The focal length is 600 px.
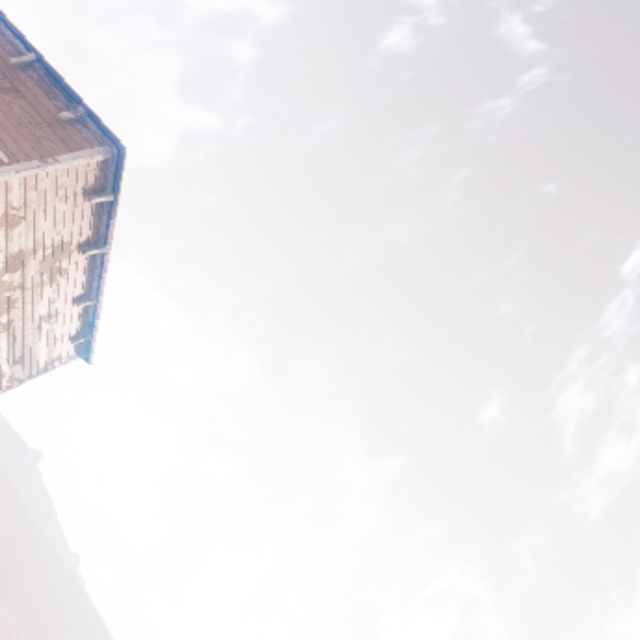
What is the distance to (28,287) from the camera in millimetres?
15124

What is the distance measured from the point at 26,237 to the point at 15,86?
3125 mm

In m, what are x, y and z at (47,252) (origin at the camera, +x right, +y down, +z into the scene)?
(-6.08, -1.53, 14.58)

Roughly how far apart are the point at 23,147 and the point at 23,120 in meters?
0.83

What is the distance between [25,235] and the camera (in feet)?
44.9

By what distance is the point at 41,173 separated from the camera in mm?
12681

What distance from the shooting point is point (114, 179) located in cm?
1404

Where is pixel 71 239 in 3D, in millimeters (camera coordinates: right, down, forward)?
(-5634, -1860, 14781)

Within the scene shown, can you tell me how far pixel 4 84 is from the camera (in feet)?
44.2

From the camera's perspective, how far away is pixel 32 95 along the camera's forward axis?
13583 mm

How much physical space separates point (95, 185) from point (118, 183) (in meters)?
0.45

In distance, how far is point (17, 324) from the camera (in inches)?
627

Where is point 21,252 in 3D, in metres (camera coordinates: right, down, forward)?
(-6.37, -1.46, 14.02)

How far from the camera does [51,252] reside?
48.2 ft

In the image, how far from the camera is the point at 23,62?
45.9 ft
